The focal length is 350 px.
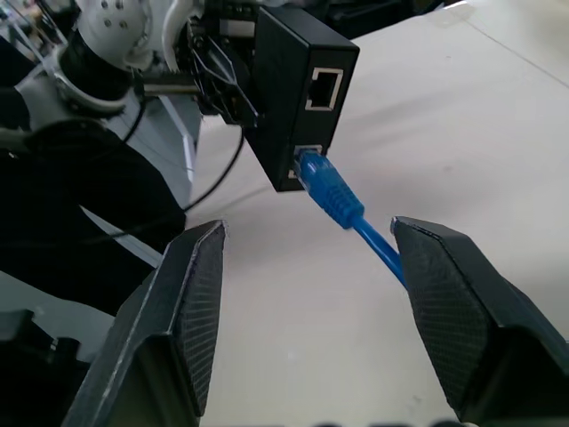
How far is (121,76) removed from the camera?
265 mm

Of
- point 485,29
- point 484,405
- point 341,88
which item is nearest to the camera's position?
point 484,405

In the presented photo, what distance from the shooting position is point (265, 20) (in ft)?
0.454

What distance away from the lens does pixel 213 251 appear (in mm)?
83

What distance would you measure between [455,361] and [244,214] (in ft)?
0.882

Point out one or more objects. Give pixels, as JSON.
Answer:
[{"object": "blue Ethernet cable", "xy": [337, 198]}]

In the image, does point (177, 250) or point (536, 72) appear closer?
point (177, 250)

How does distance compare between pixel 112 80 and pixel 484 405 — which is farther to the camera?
pixel 112 80

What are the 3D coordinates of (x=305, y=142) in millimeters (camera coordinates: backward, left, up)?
(-143, -10, 29)

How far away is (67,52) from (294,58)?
0.212 meters

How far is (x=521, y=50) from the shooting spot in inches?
14.43

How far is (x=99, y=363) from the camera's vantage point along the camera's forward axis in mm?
57

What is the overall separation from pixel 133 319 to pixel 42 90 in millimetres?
279

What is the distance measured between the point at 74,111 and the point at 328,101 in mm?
233

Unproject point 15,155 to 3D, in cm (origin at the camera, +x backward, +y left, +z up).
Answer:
(-27.7, 21.1, 4.6)

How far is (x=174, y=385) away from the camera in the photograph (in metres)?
0.061

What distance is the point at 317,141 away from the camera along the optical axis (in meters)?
0.143

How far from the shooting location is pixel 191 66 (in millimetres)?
200
